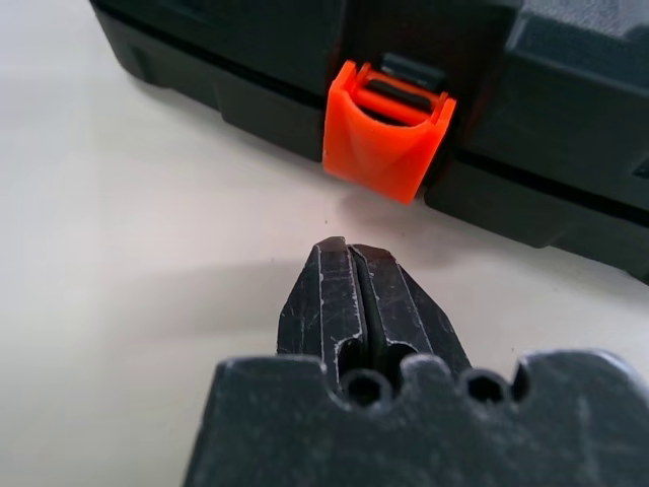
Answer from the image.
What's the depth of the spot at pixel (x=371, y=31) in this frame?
90 millimeters
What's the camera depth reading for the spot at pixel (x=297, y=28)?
92 millimeters
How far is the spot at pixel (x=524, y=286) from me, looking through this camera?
113 millimeters
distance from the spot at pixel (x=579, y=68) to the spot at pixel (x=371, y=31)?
43 millimeters
